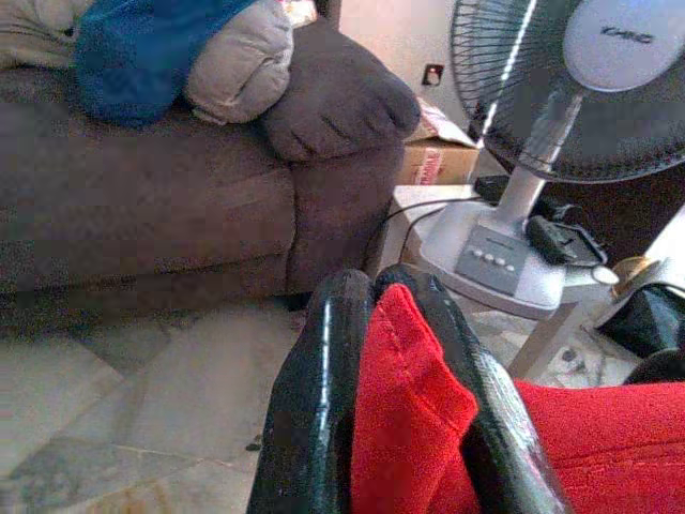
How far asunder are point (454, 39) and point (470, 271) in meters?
0.326

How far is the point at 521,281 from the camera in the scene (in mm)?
656

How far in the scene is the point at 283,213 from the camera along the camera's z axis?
765 millimetres

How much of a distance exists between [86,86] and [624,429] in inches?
30.39

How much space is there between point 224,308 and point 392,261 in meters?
0.390

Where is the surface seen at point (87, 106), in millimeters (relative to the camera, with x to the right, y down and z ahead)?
(-393, -227, 652)

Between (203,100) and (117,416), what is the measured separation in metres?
0.575

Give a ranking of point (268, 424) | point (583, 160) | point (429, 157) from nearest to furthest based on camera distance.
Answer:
point (268, 424) < point (583, 160) < point (429, 157)

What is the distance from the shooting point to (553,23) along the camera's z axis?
0.430 m

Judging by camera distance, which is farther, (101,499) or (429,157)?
(429,157)

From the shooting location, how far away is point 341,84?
70.6 cm

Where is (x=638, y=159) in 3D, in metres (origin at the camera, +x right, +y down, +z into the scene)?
(0.339, -0.111, 0.494)

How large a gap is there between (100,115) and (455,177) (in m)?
0.686

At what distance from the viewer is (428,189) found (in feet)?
2.936

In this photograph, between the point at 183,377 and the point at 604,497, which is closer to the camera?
the point at 604,497

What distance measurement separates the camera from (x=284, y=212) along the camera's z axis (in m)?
0.765

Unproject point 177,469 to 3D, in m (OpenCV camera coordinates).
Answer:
(-0.280, 0.357, 0.715)

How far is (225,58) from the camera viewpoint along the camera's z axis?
681 millimetres

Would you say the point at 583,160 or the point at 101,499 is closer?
the point at 583,160

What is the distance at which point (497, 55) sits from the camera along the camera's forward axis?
491 millimetres

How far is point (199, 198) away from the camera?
0.680m

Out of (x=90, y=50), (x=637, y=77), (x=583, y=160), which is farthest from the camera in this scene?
(x=90, y=50)

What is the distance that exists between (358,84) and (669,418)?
692 mm
